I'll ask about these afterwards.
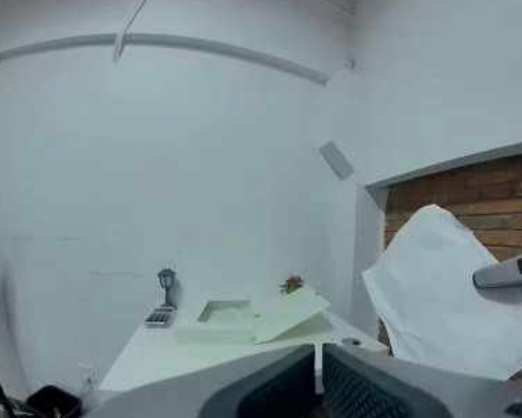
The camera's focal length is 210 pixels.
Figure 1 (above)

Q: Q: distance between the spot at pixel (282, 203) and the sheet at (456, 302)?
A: 0.969 meters.
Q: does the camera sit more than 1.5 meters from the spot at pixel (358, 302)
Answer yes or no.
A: No.
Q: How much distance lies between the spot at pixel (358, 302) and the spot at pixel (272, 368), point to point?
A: 1.116 meters.
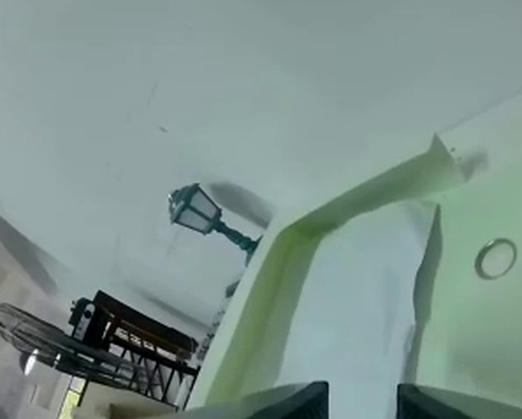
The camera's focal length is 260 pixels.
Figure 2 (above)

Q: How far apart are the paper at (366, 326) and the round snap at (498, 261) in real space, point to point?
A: 0.100 meters.
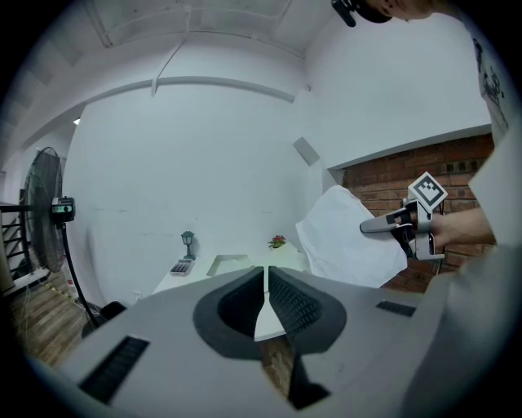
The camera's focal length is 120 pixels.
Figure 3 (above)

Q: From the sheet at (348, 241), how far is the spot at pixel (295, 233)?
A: 0.735 meters.
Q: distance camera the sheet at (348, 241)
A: 0.237 meters.
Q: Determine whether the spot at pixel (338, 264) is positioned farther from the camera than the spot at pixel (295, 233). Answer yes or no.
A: No.
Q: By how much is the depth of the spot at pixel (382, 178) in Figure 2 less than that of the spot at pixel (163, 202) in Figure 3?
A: 0.479 meters.
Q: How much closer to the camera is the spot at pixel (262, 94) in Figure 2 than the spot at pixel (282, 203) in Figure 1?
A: 0.786 meters.
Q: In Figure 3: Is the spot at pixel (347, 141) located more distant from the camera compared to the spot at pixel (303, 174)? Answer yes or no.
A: No.
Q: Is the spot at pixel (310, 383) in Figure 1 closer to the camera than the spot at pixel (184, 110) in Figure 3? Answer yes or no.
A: Yes.
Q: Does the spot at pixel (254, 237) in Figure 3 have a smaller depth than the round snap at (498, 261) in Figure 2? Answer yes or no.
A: No.
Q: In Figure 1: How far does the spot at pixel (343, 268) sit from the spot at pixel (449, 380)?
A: 1.112 meters.
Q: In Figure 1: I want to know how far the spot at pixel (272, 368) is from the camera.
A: 0.070 meters.
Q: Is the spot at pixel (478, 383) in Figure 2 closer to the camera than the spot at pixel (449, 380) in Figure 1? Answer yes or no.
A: No.
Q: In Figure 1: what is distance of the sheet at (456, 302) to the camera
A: 0.161 meters.
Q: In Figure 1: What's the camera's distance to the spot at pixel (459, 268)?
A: 0.179 meters.
